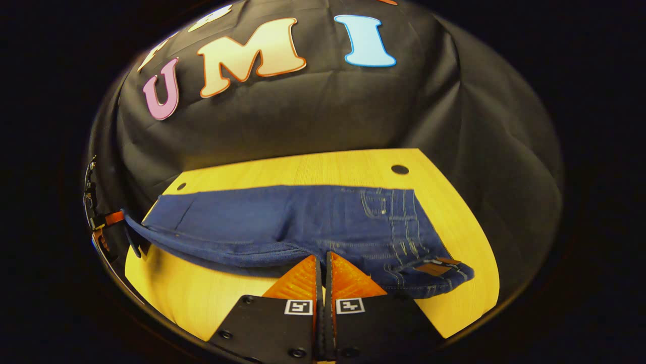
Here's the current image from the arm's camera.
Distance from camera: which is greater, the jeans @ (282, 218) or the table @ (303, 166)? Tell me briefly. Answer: Farther: the table
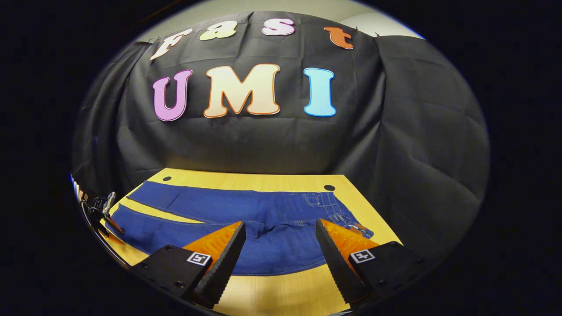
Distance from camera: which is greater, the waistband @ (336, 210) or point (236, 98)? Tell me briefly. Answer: Farther: point (236, 98)
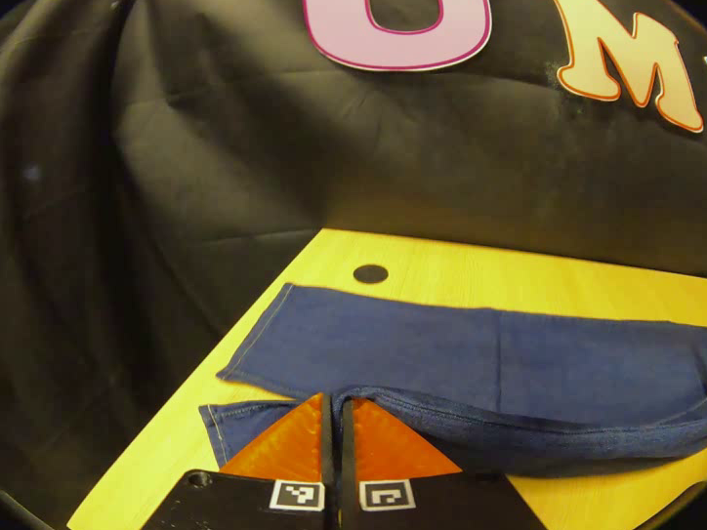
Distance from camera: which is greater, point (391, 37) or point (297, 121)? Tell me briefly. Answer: Farther: point (297, 121)
